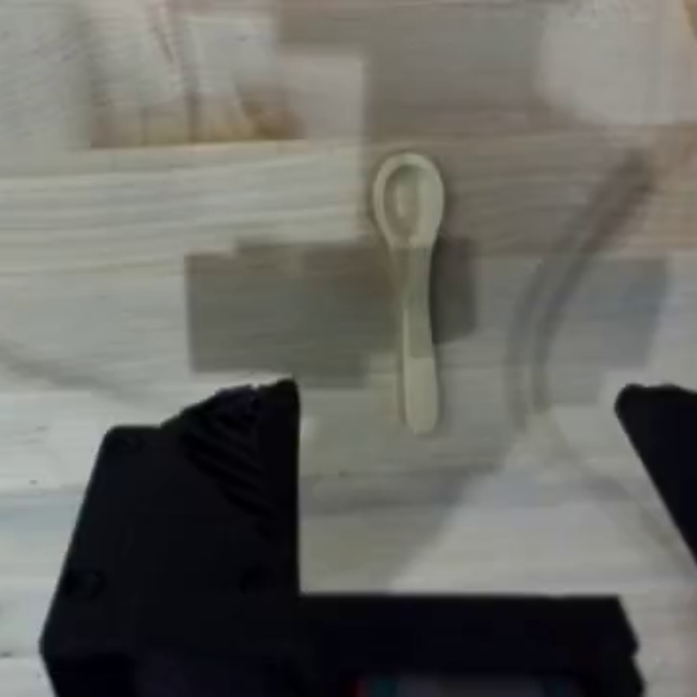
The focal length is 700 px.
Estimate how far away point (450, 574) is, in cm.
32.3
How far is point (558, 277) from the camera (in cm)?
27.2
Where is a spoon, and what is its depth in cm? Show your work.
Position in the image: (409, 186)
Edges: (408, 153), (408, 426)
Apparent span = 426 - 153 = 273 px
Actual span ≈ 10.9 cm
Depth = focal length · actual span / apparent span = 700 · 10.9 / 273 = 27.9 cm
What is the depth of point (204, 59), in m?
0.237
